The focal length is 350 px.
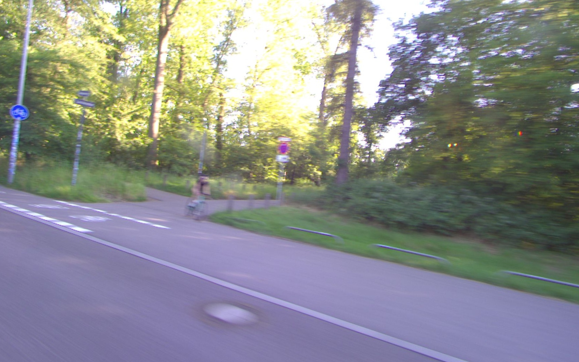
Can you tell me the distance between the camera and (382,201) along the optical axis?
47.2 ft

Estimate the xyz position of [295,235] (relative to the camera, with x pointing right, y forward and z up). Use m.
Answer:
(0.18, 10.54, -1.58)

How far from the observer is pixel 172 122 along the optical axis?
91.1 feet

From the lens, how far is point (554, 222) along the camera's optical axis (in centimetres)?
1226

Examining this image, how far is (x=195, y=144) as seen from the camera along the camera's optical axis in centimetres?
2812

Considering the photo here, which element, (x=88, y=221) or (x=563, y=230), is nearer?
(x=88, y=221)

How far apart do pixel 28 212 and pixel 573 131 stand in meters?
16.3

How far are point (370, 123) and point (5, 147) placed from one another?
18.6 metres

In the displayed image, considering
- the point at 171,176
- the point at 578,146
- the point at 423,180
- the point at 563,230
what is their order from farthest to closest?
the point at 171,176
the point at 423,180
the point at 563,230
the point at 578,146

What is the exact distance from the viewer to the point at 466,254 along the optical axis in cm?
1099

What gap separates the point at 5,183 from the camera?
568 inches

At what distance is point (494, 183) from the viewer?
1386 cm

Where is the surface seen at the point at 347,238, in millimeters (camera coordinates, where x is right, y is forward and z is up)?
(1929, 11676, -1875)

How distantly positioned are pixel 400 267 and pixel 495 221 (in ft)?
19.1

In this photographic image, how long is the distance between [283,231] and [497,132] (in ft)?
30.9

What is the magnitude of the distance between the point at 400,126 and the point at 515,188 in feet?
39.8

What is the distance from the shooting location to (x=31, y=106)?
15.8m

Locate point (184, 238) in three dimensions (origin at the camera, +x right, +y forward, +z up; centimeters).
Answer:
(-254, 826, -135)

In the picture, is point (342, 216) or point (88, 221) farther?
point (342, 216)

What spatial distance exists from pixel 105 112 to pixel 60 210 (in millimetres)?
20208

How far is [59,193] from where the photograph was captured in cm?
1232

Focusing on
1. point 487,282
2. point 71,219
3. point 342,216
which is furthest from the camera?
point 342,216
